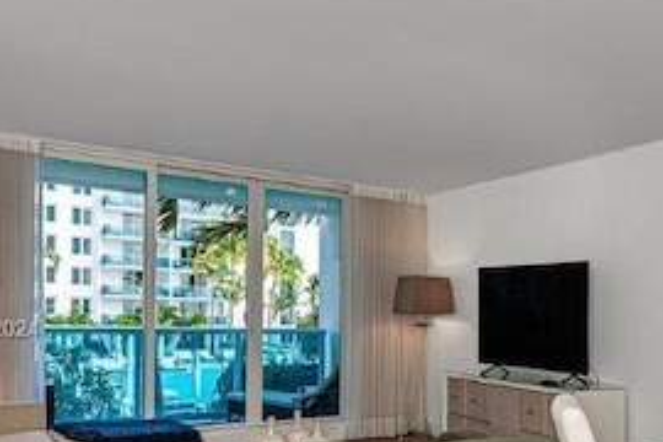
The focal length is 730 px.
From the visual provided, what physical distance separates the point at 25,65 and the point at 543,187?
3.41 metres

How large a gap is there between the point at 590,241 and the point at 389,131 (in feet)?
5.32

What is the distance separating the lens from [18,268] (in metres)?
5.62

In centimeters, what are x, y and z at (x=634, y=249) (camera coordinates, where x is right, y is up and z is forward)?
(202, -17, 463)

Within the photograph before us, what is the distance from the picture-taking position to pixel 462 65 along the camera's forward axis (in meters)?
3.53

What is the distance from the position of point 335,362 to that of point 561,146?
3020 millimetres

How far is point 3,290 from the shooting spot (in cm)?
555

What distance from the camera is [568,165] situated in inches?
210

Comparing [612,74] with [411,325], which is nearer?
[612,74]

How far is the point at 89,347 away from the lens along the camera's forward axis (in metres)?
6.07

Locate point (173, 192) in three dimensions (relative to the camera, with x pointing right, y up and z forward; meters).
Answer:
(-1.18, 0.18, 6.34)

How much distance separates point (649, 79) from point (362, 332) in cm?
388

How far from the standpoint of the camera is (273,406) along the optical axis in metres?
6.54

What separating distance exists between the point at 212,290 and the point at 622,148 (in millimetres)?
3493

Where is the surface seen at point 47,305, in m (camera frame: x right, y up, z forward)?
(-1.96, -0.66, 5.87)

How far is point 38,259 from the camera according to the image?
226 inches

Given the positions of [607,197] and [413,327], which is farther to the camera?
[413,327]

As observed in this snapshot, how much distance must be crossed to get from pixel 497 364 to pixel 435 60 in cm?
301

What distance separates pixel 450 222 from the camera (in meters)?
6.82

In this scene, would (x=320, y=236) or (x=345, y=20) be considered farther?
(x=320, y=236)

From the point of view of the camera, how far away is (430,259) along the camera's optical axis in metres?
7.07

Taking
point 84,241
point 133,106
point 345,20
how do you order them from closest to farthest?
point 345,20 < point 133,106 < point 84,241

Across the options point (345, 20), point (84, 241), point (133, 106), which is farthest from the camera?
point (84, 241)
